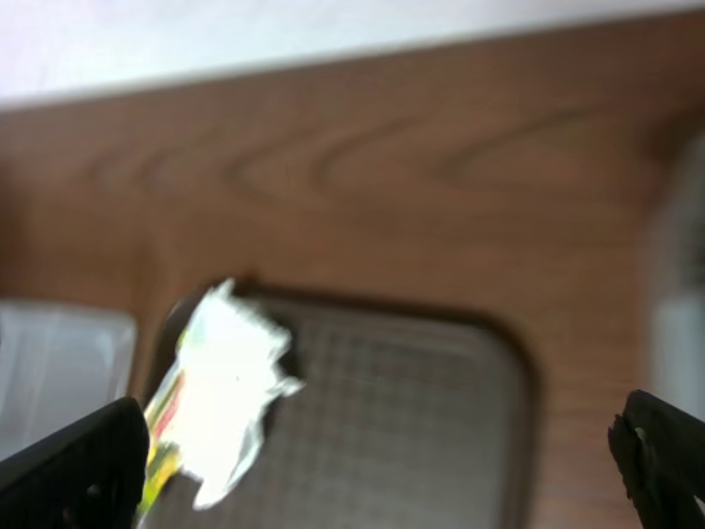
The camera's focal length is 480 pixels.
measured depth of pixel 306,341	35.6cm.
pixel 414,447 distance from viewpoint	30.3cm.
pixel 159,362/pixel 137,454 farther from lens	Pixel 159,362.
range to pixel 354,460	31.9cm.
pixel 588,337 depth value	27.5cm.
depth at pixel 539,491	26.8cm.
